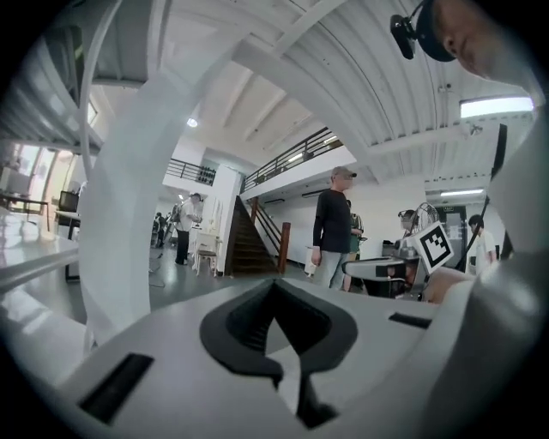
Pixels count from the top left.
| point (x=299, y=171) observed depth (feet) | 11 |
| depth at point (x=224, y=153) (feet) | 21 |
| point (x=282, y=256) depth estimate (feet) | 11 |
| point (x=334, y=159) camera distance (feet) | 8 |
| depth reading for point (x=279, y=272) (feet) | 11 |
| range to point (x=230, y=244) (feet) | 8 |
| point (x=334, y=159) distance from point (x=224, y=153) (feet) | 20 |
